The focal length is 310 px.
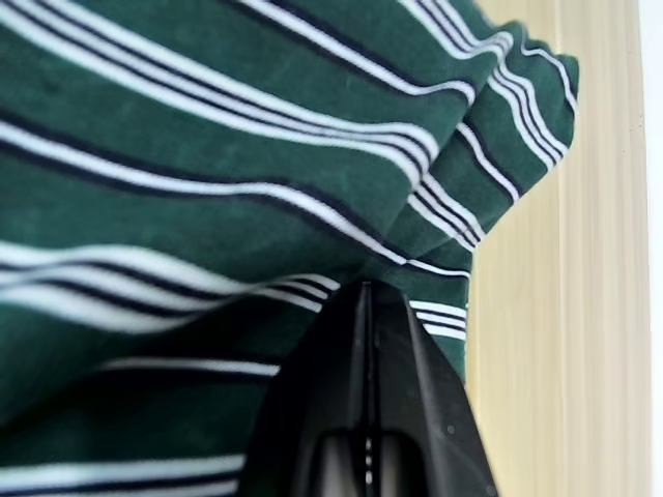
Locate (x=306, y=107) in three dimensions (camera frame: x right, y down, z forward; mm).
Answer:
(-8, -43, 85)

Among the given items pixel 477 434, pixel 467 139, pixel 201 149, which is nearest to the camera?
pixel 477 434

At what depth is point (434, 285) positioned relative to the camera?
11.7cm

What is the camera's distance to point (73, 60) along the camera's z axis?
0.067m

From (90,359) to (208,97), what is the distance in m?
0.067

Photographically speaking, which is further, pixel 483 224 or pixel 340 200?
pixel 483 224

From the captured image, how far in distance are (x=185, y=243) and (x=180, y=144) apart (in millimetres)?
26

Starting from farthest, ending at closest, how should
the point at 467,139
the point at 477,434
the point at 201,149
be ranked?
the point at 467,139 → the point at 201,149 → the point at 477,434

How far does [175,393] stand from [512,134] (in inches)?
5.92

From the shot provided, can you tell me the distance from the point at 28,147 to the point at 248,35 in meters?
0.056

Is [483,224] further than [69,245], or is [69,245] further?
[483,224]

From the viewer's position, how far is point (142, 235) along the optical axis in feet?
0.234

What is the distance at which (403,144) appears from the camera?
0.095 meters

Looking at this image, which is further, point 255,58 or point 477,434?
point 255,58

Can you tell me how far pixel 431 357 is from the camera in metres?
0.065

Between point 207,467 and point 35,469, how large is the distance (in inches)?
1.32

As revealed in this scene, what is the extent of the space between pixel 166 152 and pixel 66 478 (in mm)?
75

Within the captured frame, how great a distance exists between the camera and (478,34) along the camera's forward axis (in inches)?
4.47

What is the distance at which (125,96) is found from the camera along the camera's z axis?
0.073 m

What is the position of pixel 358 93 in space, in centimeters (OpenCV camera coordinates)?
(0.7, -5.0, 9.1)

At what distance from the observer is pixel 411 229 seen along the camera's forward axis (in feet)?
0.352

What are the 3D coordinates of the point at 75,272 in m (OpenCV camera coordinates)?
(-0.054, 0.001, 0.065)

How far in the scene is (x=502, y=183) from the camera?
0.427ft
